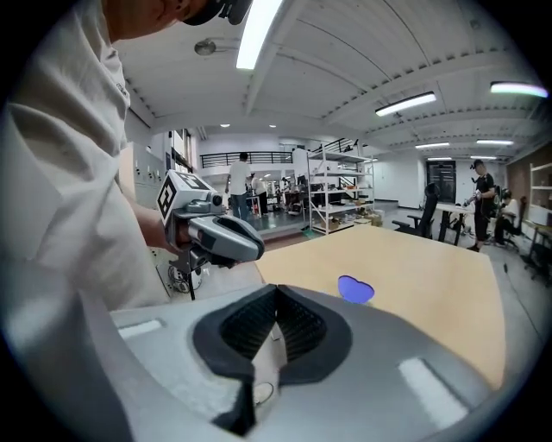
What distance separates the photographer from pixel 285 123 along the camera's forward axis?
261.0cm

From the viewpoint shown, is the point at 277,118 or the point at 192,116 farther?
the point at 277,118

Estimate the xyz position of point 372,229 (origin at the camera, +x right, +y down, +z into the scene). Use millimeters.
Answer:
(773, 74, 920)

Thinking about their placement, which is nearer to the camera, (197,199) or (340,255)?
(197,199)

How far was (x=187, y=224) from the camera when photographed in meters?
0.165

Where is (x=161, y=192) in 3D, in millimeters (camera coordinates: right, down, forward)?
(-184, -44, 166)

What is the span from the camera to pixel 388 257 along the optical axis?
0.515 meters

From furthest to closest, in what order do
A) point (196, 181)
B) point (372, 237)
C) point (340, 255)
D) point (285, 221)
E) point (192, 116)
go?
1. point (285, 221)
2. point (192, 116)
3. point (372, 237)
4. point (340, 255)
5. point (196, 181)

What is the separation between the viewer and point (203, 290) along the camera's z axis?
4.977 ft

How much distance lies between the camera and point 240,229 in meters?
0.203

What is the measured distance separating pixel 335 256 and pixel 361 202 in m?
3.407

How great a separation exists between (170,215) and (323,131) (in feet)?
13.000

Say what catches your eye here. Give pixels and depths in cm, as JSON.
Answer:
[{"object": "lid", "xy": [355, 287], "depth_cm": 31.9}]

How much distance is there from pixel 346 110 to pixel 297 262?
3321mm

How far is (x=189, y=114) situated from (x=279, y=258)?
3109mm

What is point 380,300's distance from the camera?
0.307 metres

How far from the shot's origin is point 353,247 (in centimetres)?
68.5

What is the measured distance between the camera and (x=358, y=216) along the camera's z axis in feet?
11.367
